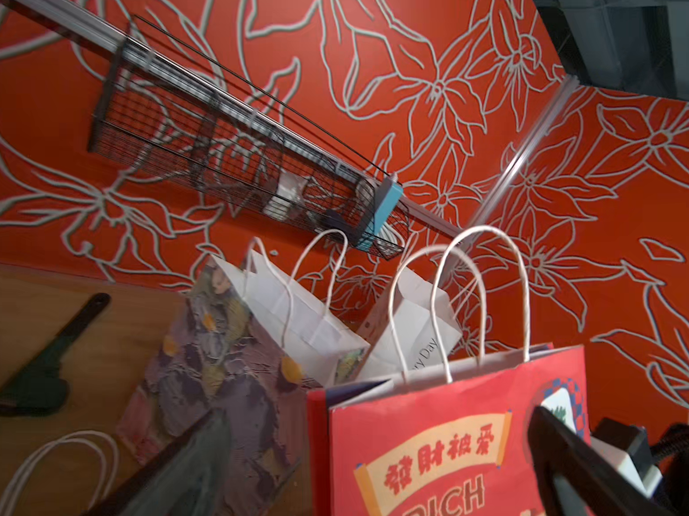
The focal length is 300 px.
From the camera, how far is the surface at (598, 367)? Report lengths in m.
I'd estimate 0.647 m.

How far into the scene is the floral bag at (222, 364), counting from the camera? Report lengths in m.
Looks like 0.348 m.

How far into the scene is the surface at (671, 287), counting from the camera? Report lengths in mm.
Estimated at 568 mm.

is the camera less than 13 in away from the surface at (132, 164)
Nope.

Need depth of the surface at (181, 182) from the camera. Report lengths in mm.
597 mm.

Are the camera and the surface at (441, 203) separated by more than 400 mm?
Yep.

